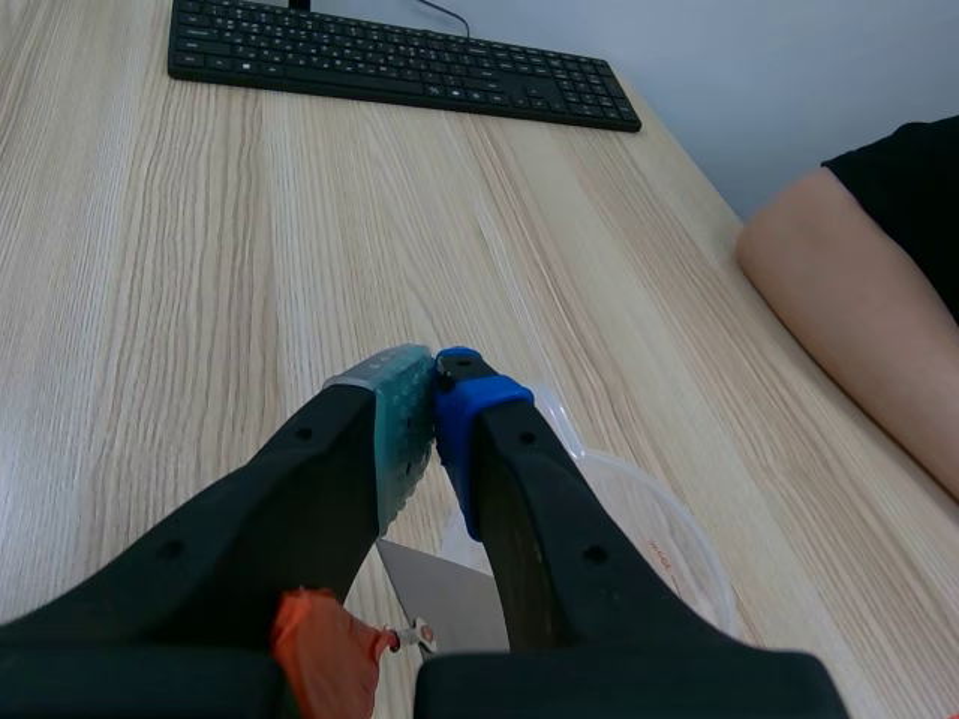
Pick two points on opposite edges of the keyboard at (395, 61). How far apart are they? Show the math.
Real span ≈ 40.8 cm
Endpoints: (170, 35), (623, 89)
Apparent span = √((623 − 170)² + (89 − 35)²) = 456 px
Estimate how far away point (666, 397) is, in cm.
35.4
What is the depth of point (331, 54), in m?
0.485
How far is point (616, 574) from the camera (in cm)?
6.4
